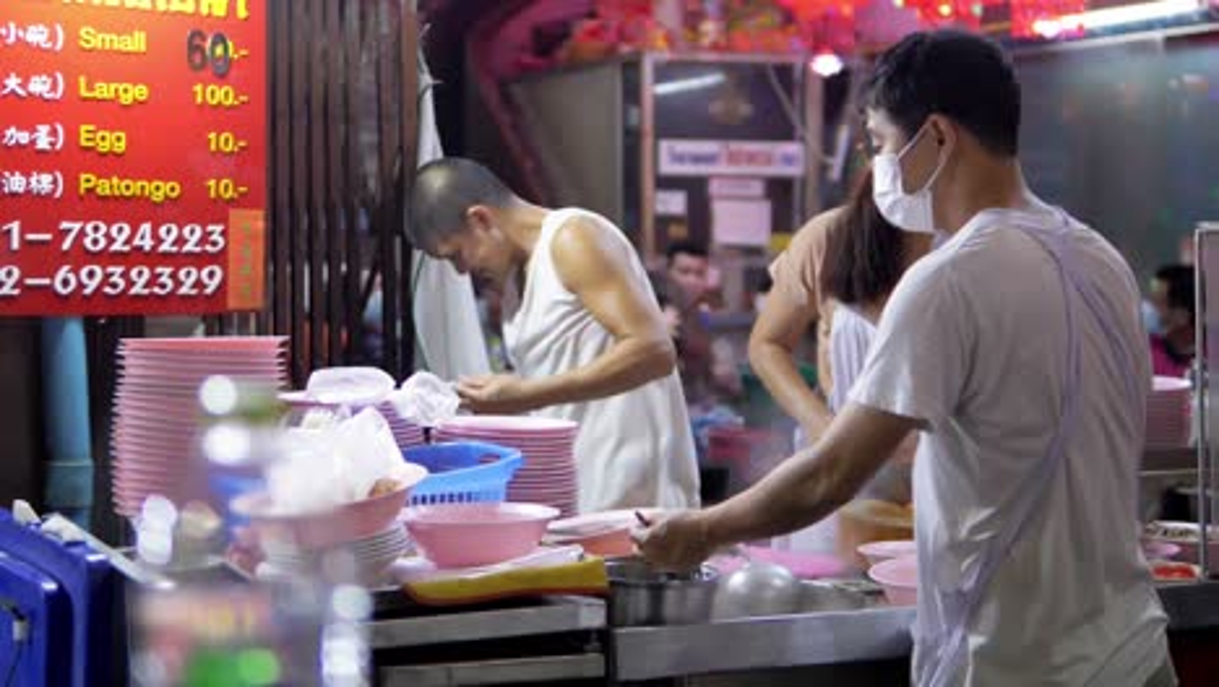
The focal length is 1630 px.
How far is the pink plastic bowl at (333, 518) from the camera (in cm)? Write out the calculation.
Endpoints: (235, 510), (426, 472)
Physical size ≈ 26.1 cm
Size in the image = √((426 − 235)² + (510 − 472)²) = 195 px
Depth = focal length × physical size ÷ size in the image = 1630 × 26.1 ÷ 195 = 218.2 cm
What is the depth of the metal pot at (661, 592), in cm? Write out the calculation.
Endpoints: (607, 584), (717, 584)
Physical size ≈ 17.0 cm
Size in the image = 717 − 607 = 110 px
Depth = focal length × physical size ÷ size in the image = 1630 × 17.0 ÷ 110 = 251.9 cm
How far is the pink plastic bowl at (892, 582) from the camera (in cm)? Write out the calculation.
Endpoints: (898, 556), (898, 605)
Physical size ≈ 8.0 cm
Size in the image = 605 − 556 = 49 px
Depth = focal length × physical size ÷ size in the image = 1630 × 8.0 ÷ 49 = 266.1 cm
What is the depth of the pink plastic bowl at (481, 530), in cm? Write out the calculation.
Endpoints: (403, 522), (558, 515)
Physical size ≈ 22.8 cm
Size in the image = √((558 − 403)² + (522 − 515)²) = 155 px
Depth = focal length × physical size ÷ size in the image = 1630 × 22.8 ÷ 155 = 239.8 cm
